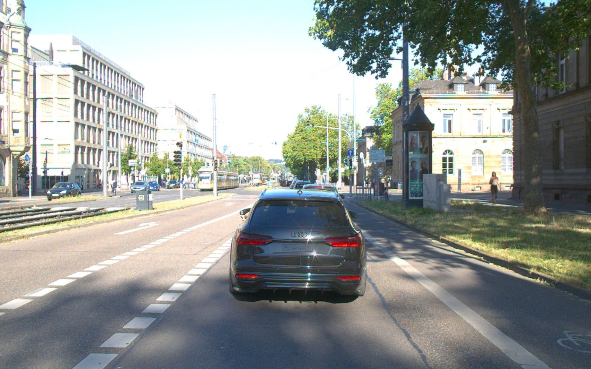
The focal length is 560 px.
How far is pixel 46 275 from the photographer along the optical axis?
29.4ft

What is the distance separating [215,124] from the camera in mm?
49566

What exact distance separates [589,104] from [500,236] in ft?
51.5

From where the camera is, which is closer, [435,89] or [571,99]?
[571,99]

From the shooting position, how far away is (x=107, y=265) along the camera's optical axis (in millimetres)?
10218

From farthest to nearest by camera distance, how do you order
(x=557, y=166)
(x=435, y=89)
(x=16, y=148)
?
(x=435, y=89), (x=16, y=148), (x=557, y=166)

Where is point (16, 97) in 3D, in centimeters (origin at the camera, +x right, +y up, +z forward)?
(-2580, 770, 5216)

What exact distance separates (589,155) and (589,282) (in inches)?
837

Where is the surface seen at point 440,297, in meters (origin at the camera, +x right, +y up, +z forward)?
(1.99, -1.48, 7.68)

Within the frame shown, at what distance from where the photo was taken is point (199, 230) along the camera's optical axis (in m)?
17.6

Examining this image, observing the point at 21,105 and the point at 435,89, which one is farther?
the point at 435,89

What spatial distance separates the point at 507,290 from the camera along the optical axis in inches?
322

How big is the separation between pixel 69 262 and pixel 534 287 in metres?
8.07

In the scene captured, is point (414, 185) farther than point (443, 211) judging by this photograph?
Yes

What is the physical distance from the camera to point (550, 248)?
1167 centimetres

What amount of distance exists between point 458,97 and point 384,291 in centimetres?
5810

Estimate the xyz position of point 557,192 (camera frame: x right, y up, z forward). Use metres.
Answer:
(14.03, -0.42, 29.83)

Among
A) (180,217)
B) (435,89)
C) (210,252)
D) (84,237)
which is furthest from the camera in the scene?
(435,89)

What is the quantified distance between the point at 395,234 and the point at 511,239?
178 inches

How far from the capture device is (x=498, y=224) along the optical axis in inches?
674

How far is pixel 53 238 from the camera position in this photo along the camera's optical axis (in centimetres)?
1454

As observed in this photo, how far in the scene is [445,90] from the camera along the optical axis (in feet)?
208

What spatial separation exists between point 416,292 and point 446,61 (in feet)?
63.8
